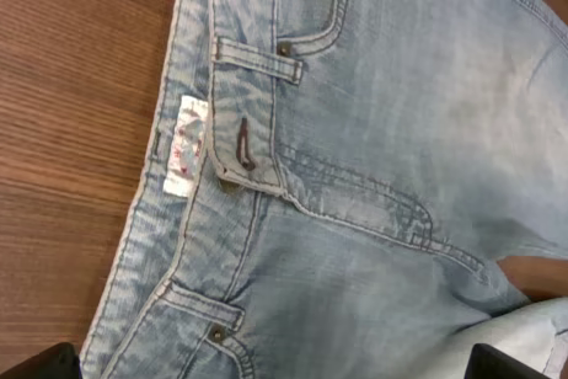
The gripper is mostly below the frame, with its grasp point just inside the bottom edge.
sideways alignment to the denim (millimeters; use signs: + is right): 107
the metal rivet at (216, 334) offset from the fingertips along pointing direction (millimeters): 112
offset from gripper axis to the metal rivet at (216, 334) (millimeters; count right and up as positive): -34, -91
